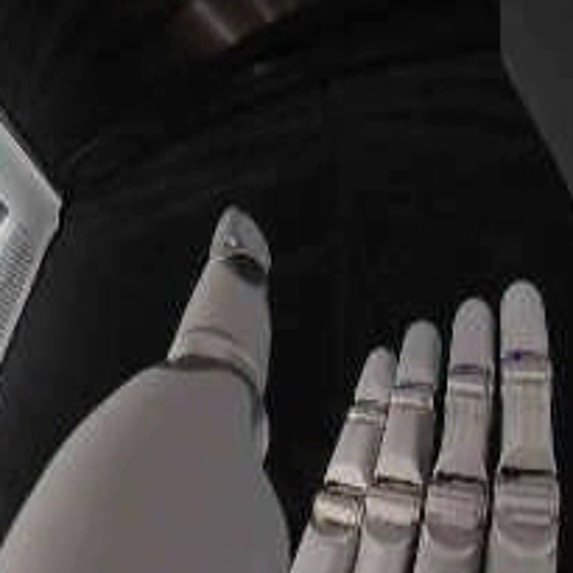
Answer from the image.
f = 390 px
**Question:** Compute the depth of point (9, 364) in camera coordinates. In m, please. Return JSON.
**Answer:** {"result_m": 1.237}

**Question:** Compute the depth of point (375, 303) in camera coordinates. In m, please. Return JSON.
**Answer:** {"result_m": 0.785}

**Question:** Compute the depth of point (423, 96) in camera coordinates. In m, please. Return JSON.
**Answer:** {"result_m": 1.040}

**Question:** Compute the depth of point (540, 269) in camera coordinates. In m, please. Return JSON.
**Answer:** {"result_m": 0.692}

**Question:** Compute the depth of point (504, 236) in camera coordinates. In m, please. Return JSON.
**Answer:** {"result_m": 0.756}

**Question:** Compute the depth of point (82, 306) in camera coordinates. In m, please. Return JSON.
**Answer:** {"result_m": 1.179}

